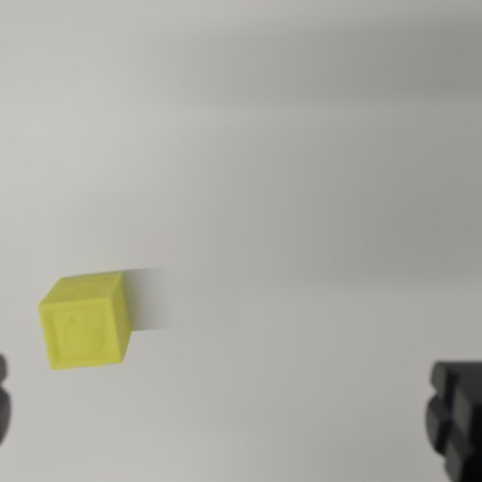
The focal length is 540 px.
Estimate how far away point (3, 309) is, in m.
0.452
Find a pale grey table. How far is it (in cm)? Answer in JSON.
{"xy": [300, 132], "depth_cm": 41.5}
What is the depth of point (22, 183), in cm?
42.3
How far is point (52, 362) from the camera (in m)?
0.411
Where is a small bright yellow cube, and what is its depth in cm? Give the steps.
Pixel: (87, 319)
Endpoints: (79, 276), (93, 365)
Apparent size = √((93 - 79)² + (365 - 276)²) = 90 px
Physical size ≈ 7.3 cm
Distance = focal length × physical size / apparent size = 540 × 7.3 / 90 = 43.8 cm
